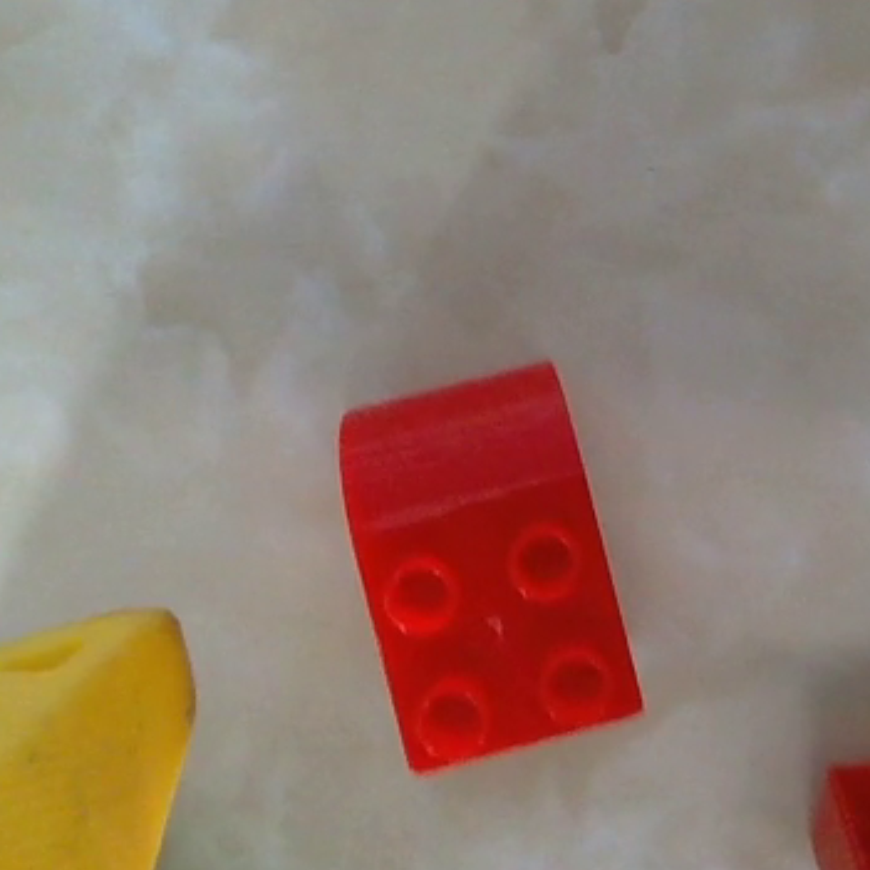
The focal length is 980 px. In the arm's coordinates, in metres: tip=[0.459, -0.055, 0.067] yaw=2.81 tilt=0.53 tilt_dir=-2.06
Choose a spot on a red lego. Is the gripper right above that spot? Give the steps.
Red lego: at (487, 561)
Going straight down, the gripper lands at: (547, 593)
Error right in the picture ≈ -0.008 m
Error up in the picture ≈ 0.005 m
Picture right, in the arm's axes = (cos(yaw), sin(yaw)) = (cos(2.81), sin(2.81)) = (-0.946, 0.326)
Picture up, in the arm's axes = (-sin(yaw), cos(yaw)) = (-0.326, -0.946)
Move = error right × picture right + error up × picture up = -0.008 × (-0.946, 0.326) + 0.005 × (-0.326, -0.946) = (0.006, -0.007) m
New position = tip + move = (0.459, -0.055) + (0.006, -0.007) = (0.465, -0.062) m
Length of the move = √(0.006² + (-0.007)²) = 0.009 m
Lined up (within 0.02 m)? 0.009 < 0.02, so yes
